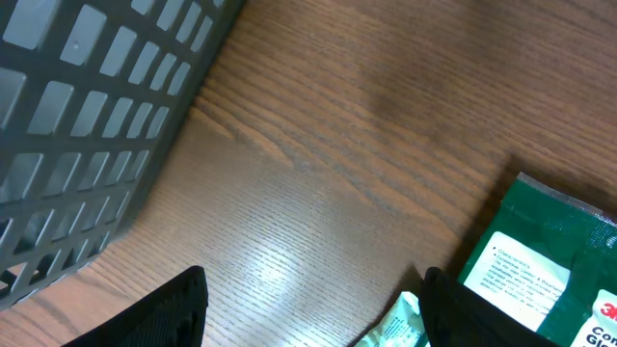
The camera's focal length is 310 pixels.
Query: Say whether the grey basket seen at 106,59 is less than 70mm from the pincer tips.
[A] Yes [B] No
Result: B
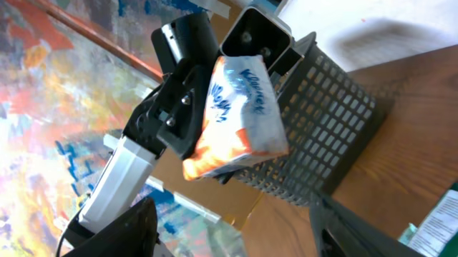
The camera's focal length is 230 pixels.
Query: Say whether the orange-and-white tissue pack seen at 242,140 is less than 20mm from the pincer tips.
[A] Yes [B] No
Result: B
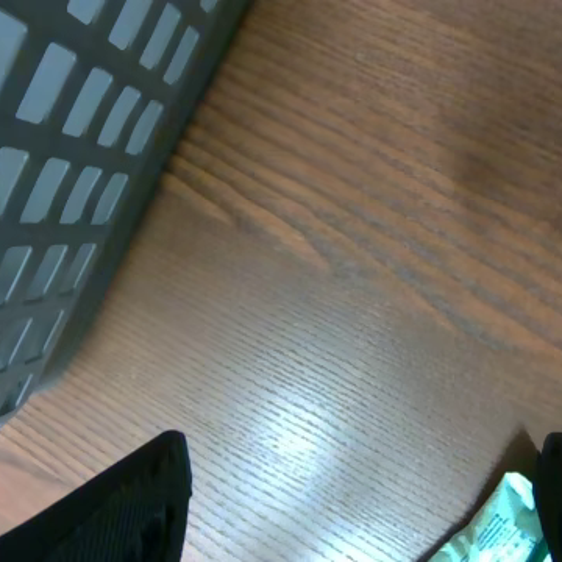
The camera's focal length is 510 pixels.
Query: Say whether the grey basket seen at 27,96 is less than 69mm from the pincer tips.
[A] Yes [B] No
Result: B
